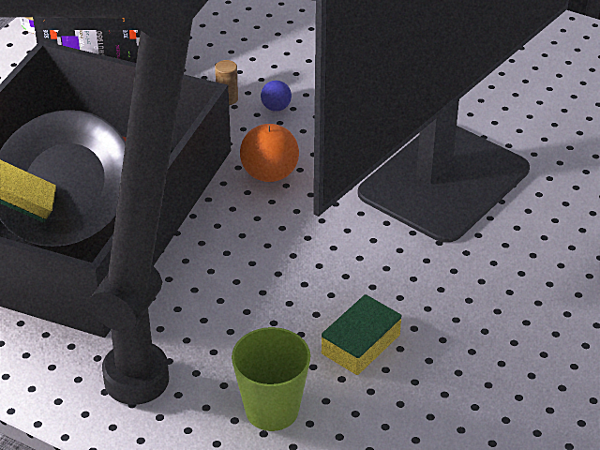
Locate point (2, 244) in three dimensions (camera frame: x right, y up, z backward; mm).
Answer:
(-366, -24, -1657)

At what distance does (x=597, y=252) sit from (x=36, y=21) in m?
0.89

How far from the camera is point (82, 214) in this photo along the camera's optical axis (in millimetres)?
1806

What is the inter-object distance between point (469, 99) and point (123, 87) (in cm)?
52.8

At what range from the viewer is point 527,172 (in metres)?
1.93

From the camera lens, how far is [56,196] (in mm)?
1820

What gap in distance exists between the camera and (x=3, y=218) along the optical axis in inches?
70.95

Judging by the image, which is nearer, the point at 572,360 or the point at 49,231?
the point at 572,360

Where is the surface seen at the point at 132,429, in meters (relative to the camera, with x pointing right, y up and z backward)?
(-0.198, -0.242, -1.595)

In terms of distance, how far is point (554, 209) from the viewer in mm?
1884

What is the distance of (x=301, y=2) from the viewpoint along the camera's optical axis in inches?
89.30

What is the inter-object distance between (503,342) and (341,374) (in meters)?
0.21

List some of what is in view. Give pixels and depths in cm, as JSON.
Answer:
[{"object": "cup", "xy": [271, 366], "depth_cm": 161.5}, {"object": "cylinder", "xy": [228, 77], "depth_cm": 202.2}]

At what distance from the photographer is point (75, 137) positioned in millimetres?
1843

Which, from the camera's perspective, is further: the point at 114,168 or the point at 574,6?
the point at 574,6

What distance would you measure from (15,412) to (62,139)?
41.3 cm

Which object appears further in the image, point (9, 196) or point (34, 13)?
point (9, 196)

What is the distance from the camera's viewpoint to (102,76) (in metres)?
1.96
